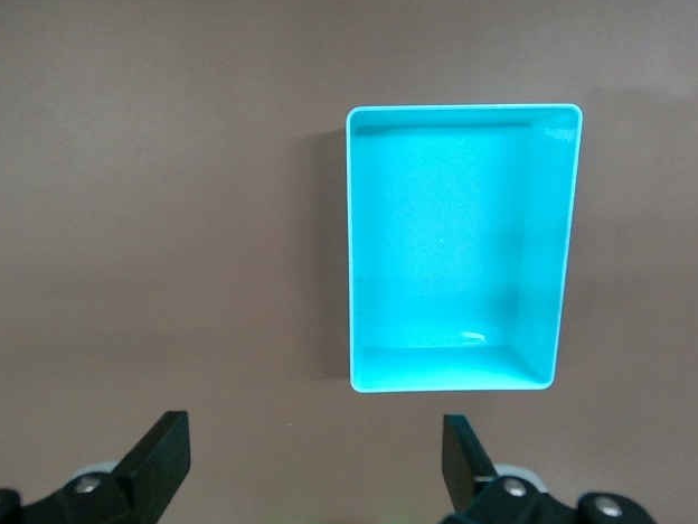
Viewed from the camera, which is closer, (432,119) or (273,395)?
(432,119)

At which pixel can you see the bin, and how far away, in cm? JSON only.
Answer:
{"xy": [544, 253], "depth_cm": 50.0}

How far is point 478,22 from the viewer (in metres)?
0.511

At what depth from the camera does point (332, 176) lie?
55.1 cm

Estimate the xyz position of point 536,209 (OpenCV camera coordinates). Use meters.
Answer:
(0.225, -0.062, 0.518)

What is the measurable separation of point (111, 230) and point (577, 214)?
611 millimetres

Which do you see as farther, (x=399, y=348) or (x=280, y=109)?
(x=399, y=348)

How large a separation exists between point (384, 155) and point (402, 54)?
0.119m

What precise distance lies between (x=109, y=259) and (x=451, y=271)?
0.458 meters

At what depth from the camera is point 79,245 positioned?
0.572m

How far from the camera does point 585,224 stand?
0.562 meters

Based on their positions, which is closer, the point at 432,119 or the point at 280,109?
the point at 432,119

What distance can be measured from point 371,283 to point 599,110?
355mm

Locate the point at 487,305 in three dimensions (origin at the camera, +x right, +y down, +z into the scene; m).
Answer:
(0.187, 0.058, 0.584)

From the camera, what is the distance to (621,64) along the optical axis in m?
0.520

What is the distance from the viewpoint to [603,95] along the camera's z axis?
527 mm

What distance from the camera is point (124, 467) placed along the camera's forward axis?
114 mm

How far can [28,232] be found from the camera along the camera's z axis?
0.568 m
